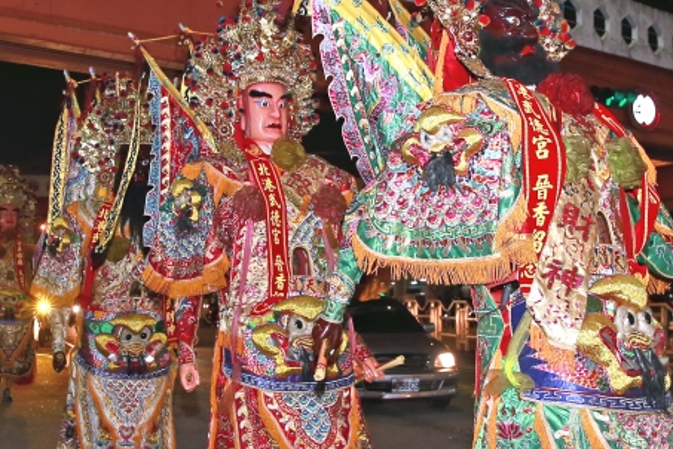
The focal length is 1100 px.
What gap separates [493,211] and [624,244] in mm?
533

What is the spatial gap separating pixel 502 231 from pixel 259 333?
2.28m

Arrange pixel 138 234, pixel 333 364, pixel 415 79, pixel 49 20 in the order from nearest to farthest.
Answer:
pixel 415 79 < pixel 333 364 < pixel 138 234 < pixel 49 20

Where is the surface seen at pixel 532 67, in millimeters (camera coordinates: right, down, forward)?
(740, -591, 4155)

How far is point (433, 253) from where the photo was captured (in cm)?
401

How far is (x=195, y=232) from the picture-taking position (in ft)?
21.1

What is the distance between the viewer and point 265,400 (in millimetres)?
5755

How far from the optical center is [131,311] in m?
8.05

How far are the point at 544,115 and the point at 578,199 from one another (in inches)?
12.8

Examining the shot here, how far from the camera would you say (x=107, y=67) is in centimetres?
1395

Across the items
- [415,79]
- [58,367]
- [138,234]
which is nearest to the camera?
[415,79]

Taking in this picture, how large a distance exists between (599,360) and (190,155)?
3.97 m

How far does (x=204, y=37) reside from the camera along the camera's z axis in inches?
309

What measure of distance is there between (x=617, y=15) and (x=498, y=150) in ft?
55.3

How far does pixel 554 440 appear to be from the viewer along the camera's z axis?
12.0ft

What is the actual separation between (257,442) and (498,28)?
2.65 meters

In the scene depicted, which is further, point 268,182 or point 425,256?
point 268,182

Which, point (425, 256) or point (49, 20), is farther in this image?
point (49, 20)

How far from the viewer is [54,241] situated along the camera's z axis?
9025mm

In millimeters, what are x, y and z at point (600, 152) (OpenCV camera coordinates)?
(961, -262, 4000)

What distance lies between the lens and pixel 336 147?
20811 mm

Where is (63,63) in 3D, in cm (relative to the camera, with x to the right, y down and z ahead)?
(-344, -202, 1378)

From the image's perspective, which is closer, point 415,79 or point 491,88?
point 491,88
